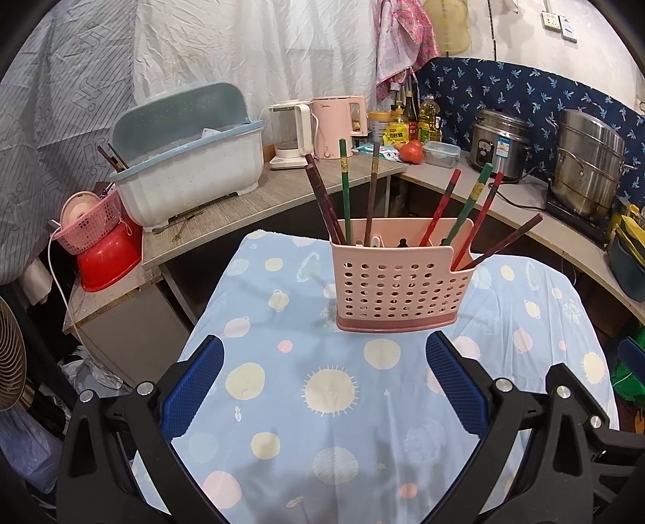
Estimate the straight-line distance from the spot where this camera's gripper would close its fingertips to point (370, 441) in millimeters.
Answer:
192

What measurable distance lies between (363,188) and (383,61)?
709 mm

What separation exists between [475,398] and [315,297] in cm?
33.9

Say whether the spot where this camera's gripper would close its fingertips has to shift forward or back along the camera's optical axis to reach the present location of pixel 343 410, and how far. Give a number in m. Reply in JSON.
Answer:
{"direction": "forward", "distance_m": 0.121}

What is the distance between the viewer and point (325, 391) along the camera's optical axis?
272 millimetres

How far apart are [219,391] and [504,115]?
3.617 feet

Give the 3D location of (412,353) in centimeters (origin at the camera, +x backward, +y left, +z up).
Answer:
(-30.1, -12.0, -12.3)

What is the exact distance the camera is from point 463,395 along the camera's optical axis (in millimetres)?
71

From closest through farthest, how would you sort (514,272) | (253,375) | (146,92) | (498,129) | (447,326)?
1. (253,375)
2. (447,326)
3. (514,272)
4. (146,92)
5. (498,129)

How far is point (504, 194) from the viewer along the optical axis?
25.20 inches

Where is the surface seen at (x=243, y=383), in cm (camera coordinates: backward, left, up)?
(-27.9, 10.1, -15.6)

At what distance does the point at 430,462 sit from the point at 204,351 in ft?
0.861

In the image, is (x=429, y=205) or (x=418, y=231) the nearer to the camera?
(x=418, y=231)

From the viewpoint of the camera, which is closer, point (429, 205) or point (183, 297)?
point (183, 297)

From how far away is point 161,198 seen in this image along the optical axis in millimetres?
468

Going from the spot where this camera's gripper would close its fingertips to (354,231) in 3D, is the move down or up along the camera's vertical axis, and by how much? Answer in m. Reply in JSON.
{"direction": "up", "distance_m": 0.074}

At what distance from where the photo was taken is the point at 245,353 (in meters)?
0.314

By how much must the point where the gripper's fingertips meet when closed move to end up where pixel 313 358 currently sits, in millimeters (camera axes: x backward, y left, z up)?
(-180, 11, -93)

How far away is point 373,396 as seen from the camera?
0.263 metres

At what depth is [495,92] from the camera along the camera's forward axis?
0.726 meters

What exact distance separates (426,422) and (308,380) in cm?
15.5

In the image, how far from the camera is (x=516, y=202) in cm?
59.1

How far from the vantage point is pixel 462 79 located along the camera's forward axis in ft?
2.705

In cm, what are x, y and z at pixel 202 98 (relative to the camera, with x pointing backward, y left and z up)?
(-52.3, 33.7, 45.8)

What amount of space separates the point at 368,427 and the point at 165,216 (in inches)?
23.24

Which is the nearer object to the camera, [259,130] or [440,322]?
[440,322]

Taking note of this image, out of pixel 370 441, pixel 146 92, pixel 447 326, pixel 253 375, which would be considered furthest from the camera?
pixel 146 92
